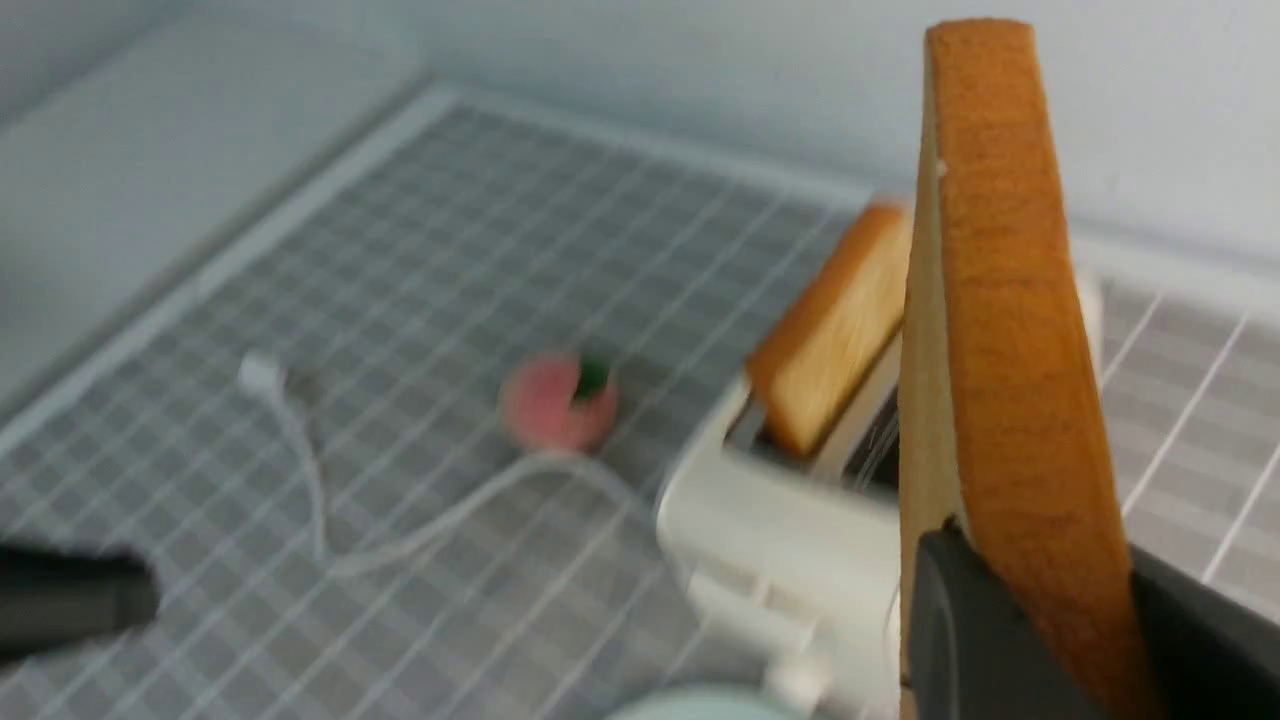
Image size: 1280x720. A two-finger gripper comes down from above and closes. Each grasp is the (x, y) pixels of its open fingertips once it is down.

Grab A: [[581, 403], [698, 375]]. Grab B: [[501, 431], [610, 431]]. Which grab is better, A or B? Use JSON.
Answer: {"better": "B", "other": "finger_hits_object"}

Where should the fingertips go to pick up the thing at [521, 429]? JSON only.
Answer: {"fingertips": [[505, 433], [622, 396]]}

